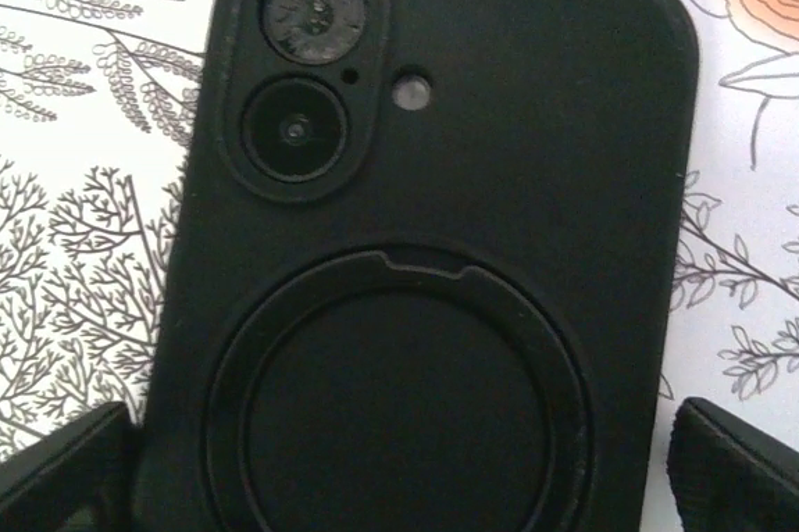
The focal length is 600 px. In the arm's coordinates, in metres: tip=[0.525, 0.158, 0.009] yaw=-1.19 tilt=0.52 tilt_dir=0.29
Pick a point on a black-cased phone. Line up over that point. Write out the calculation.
Black-cased phone: at (420, 264)
Where the gripper would land: (412, 439)
Error right in the image ≈ 0.001 m
Error up in the image ≈ 0.027 m
Image right, in the arm's axes = (cos(yaw), sin(yaw)) = (cos(-1.19), sin(-1.19)) = (0.372, -0.928)
Image up, in the arm's axes = (-sin(yaw), cos(yaw)) = (0.928, 0.372)
Move = error right * image right + error up * image up = 0.001 * (0.372, -0.928) + 0.027 * (0.928, 0.372) = (0.025, 0.009) m
Goal = tip + move = (0.525, 0.158) + (0.025, 0.009) = (0.550, 0.167) m
Length of the move = sqrt(0.025^2 + 0.009^2) = 0.027 m
Lined up before moving (within 0.02 m)? 0.027 >= 0.02, so no
